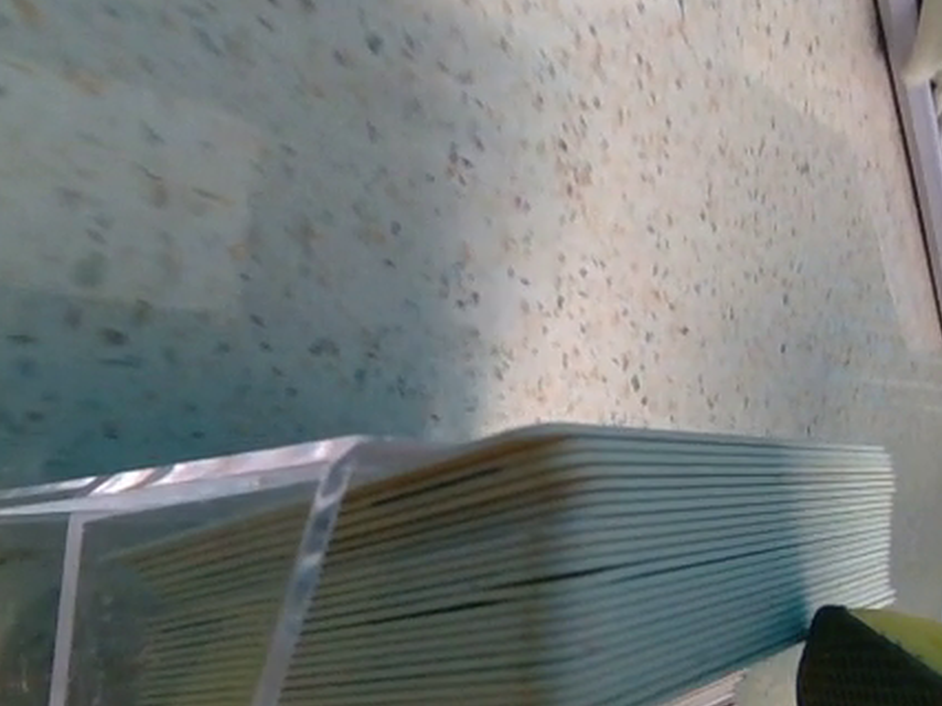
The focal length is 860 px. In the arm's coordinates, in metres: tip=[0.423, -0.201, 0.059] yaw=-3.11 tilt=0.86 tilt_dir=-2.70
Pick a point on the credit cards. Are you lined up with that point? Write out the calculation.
Credit cards: pixel (618, 554)
Where the gripper would land if it went straight down: (145, 530)
Offset right in the image ≈ 0.000 m
Offset up in the image ≈ 0.019 m, ignoring height (the point only appears below the landing spot because of the viewpoint)
Image right, in the arm's axes = (cos(yaw), sin(yaw)) = (cos(-3.11), sin(-3.11)) = (-1.000, -0.032)
Image up, in the arm's axes = (-sin(yaw), cos(yaw)) = (0.032, -1.000)
Move = offset right * image right + offset up * image up = 0.000 * (-1.000, -0.032) + 0.019 * (0.032, -1.000) = (0.001, -0.019) m
Goal = tip + move = (0.423, -0.201) + (0.001, -0.019) = (0.424, -0.220) m
Length of the move = sqrt(0.001^2 + (-0.019)^2) = 0.019 m
Lined up (within 0.02 m)? 0.019 < 0.02, so yes
